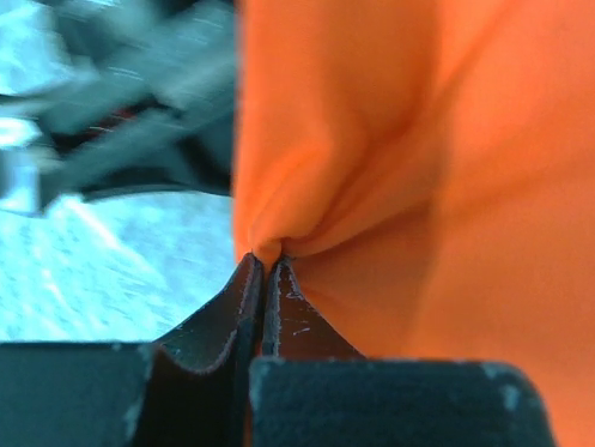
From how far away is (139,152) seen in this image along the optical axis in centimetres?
14.6

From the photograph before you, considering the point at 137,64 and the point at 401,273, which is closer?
the point at 137,64

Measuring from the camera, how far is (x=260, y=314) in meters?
0.100

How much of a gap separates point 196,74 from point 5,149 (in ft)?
0.292

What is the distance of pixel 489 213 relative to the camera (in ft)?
0.504

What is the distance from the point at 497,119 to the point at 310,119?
0.058m

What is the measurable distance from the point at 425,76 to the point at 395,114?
0.016 m

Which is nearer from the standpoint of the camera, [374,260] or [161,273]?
[374,260]

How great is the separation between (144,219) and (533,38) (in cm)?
19.4

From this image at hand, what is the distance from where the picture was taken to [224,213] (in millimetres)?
227

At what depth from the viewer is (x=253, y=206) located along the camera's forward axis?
15.5cm

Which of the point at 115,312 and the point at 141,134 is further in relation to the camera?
the point at 115,312

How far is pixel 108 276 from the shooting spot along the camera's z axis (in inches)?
10.26

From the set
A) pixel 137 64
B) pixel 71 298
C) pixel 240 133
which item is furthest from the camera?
pixel 71 298

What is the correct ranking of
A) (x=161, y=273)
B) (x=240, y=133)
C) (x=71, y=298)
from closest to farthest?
(x=240, y=133)
(x=161, y=273)
(x=71, y=298)

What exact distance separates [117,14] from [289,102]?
5.4cm

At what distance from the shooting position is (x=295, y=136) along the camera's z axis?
14.7 centimetres

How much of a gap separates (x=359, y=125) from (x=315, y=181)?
0.023 metres

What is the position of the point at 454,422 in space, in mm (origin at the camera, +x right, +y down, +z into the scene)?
(10, 13, 31)

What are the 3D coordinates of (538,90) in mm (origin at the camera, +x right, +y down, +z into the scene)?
(73, -40, 142)

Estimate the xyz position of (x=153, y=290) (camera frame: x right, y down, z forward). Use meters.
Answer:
(-0.077, 0.036, 0.249)

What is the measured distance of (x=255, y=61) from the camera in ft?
0.445

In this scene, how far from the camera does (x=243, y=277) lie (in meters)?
0.121
